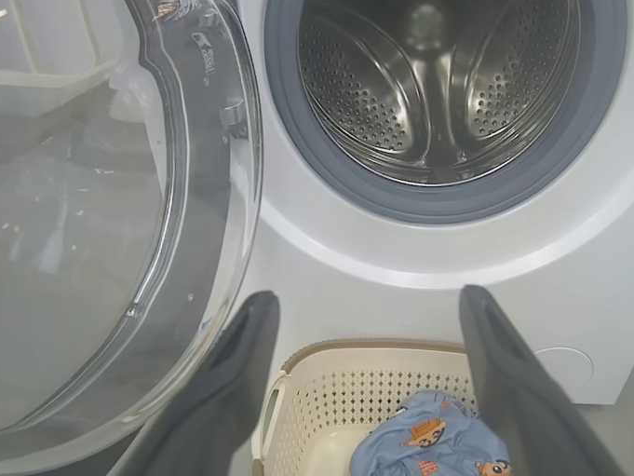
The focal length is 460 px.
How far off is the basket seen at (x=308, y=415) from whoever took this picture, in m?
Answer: about 0.583 meters
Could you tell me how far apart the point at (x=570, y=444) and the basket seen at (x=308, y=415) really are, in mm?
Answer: about 556 millimeters
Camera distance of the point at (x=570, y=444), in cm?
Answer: about 6.3 centimeters
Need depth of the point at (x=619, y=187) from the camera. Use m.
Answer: about 0.428 meters
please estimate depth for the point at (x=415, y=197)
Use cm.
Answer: about 48.8 centimeters
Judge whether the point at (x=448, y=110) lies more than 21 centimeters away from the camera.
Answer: yes
